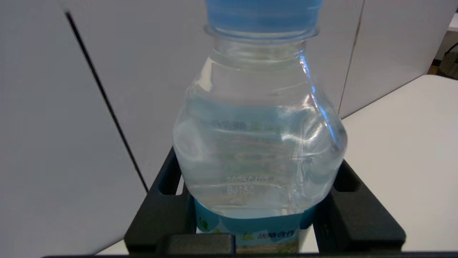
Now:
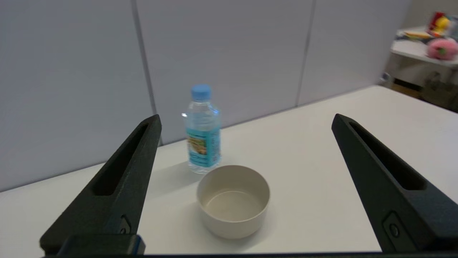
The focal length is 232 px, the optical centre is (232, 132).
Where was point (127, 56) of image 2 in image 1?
[75, 108]
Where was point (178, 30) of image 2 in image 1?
[163, 47]
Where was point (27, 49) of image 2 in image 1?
out of view
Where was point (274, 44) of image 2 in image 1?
[311, 47]
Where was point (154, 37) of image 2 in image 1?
[120, 65]
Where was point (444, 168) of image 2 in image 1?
out of view
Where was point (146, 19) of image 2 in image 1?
[98, 35]
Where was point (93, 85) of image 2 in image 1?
[20, 166]
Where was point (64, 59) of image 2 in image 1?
out of view
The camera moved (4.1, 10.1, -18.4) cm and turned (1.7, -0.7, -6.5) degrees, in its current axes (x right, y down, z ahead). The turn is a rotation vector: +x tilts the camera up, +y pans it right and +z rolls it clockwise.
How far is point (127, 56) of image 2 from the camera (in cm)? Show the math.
Same point in image 1: (75, 108)
Lens distortion: small
Corrected for the turn = (75, 108) rotated by (-1.7, 0.7, 6.5) degrees = (83, 98)
Parallax in x = 83 − 127 = -44 px
Pixels from centre = 83 − 232 = -149 px
Depth = (focal length × move right − pixels from centre × move ahead) ÷ parallax = (232 × 4.1 − (-149) × (-18.4)) ÷ (-44) = (951.2 − 2741.6) ÷ (-44) = -1790.4 ÷ (-44) = 40.7 cm
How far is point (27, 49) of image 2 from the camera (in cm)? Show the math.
Same point in image 1: out of view, so can't triangulate
Depth ≈ 34.0 cm
